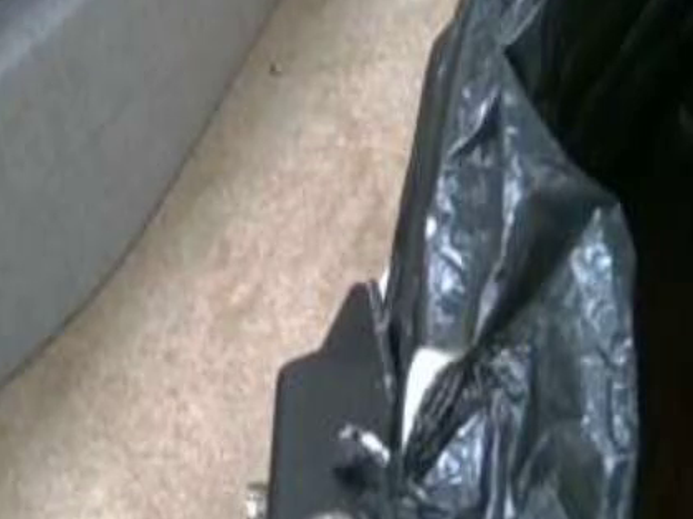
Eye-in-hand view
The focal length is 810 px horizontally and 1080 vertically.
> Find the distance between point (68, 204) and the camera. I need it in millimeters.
Around 586 mm.
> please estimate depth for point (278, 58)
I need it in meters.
About 0.819 m.
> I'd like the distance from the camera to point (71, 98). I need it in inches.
Looks like 22.1 in.
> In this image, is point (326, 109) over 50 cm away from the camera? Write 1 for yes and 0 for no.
1
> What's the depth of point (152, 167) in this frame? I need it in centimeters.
Estimated at 67.7 cm.
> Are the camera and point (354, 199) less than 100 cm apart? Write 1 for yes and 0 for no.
1
